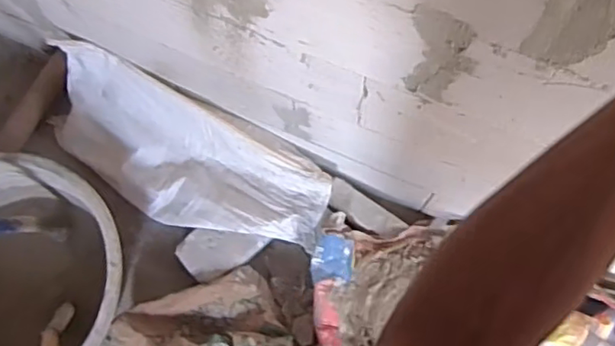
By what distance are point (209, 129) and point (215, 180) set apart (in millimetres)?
117

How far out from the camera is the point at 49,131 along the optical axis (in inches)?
61.69

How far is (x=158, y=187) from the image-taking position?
4.575ft

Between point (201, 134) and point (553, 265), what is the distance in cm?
114.8

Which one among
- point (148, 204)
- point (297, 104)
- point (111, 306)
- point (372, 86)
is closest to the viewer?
point (372, 86)

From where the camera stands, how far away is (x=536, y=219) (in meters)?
0.29

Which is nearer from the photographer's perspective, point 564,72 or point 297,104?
point 564,72

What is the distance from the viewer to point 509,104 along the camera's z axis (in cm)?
76.8

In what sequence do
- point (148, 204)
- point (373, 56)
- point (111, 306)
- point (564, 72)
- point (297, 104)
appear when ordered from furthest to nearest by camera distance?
point (148, 204) → point (111, 306) → point (297, 104) → point (373, 56) → point (564, 72)

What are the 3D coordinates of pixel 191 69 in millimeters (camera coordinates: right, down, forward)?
(-242, -215, 1235)

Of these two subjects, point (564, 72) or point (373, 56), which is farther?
point (373, 56)

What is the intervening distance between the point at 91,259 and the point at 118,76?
1.498ft

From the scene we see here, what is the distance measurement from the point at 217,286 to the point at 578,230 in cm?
113.1

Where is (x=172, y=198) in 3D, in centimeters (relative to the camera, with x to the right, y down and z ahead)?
(-31.7, 6.0, 139.0)

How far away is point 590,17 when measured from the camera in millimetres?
543

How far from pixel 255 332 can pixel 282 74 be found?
602mm

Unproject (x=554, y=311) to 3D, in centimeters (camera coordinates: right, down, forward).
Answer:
(12.6, 7.1, 30.3)

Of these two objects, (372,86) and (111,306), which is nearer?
(372,86)

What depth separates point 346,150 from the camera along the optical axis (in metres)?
1.19

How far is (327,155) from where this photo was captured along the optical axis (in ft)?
4.34

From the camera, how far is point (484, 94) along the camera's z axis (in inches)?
30.24

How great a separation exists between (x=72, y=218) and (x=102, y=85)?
33.0cm

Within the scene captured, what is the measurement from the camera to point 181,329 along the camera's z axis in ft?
4.40
